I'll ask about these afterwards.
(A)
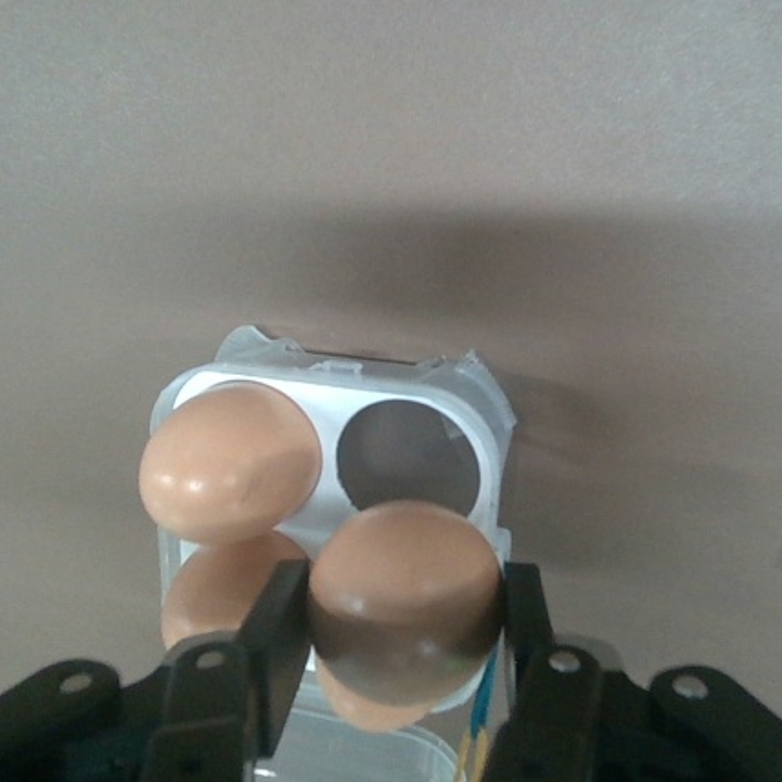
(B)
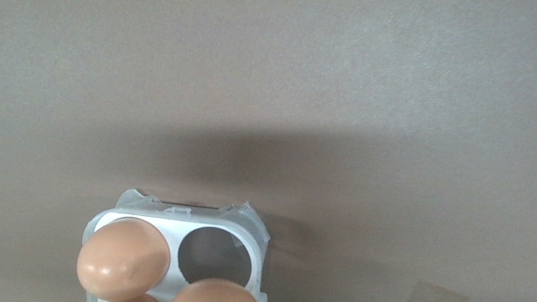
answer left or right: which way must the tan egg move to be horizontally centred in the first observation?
right
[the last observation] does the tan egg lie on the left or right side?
left
